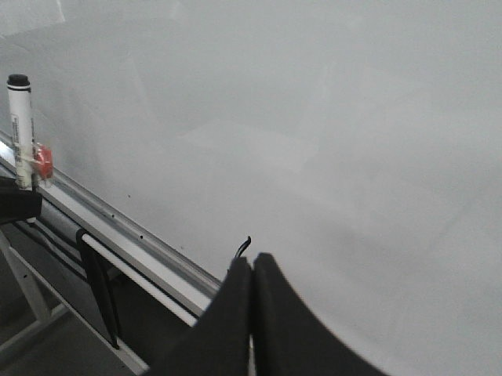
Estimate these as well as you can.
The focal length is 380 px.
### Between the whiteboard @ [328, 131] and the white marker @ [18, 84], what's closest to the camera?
The whiteboard.

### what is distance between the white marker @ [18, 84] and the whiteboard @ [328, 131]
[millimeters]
Approx. 241 mm.

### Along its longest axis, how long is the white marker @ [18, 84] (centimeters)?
Approx. 9.6 cm.

